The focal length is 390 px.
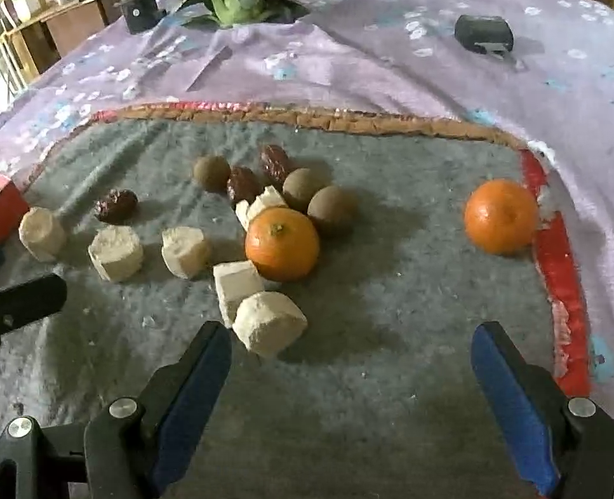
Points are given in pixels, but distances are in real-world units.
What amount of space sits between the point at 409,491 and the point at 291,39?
1.265 feet

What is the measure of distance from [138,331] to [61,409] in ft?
0.193

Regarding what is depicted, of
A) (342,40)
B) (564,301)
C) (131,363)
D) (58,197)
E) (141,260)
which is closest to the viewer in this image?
(564,301)

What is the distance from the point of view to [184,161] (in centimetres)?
25.0

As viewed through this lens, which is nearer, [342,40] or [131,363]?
[131,363]

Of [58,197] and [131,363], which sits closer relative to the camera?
[131,363]

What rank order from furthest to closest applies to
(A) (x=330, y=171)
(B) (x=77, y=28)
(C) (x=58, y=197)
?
(B) (x=77, y=28) → (C) (x=58, y=197) → (A) (x=330, y=171)

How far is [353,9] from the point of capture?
40.4cm

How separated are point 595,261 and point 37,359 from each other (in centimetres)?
29.5

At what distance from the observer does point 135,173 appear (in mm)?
253

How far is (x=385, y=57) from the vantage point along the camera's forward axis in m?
0.312

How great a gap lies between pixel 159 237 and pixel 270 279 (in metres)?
0.081

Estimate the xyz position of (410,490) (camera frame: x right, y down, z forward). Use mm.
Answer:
(34, 86, 117)

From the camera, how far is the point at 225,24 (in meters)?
0.399

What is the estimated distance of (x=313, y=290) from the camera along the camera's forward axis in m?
0.176

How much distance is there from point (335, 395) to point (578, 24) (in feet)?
1.588

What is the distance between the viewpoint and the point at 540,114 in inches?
9.19

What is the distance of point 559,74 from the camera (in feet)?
0.860

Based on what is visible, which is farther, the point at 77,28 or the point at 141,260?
the point at 77,28

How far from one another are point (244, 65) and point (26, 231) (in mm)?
239

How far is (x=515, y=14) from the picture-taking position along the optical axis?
357 millimetres

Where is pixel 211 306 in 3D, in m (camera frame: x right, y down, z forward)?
(-0.045, 0.027, 0.180)

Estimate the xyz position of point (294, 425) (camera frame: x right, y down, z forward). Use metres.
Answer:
(-0.006, 0.068, 0.140)
